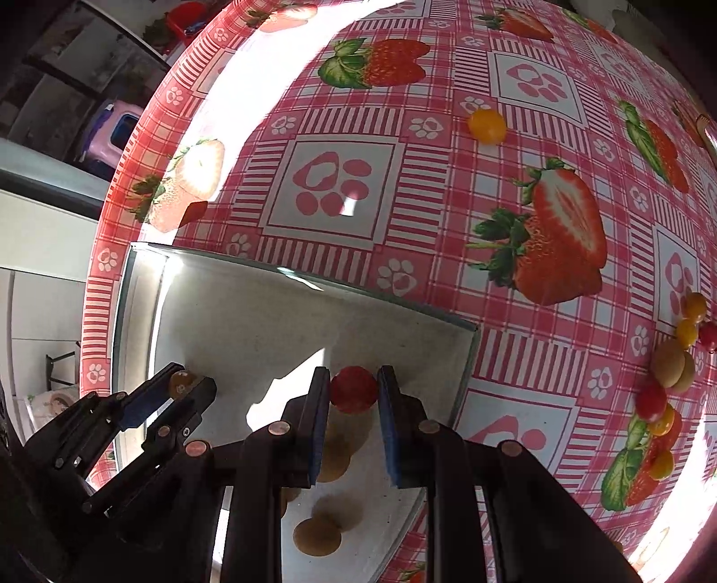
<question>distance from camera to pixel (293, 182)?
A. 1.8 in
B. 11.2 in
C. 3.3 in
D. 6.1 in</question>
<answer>D</answer>
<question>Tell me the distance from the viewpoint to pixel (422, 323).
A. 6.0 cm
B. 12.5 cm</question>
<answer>B</answer>
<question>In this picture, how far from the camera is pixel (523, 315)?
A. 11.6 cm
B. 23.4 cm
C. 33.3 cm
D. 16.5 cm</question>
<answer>A</answer>
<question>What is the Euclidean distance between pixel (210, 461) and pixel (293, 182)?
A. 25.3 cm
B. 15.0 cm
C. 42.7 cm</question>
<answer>B</answer>
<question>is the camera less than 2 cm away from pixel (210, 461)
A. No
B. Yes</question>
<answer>A</answer>
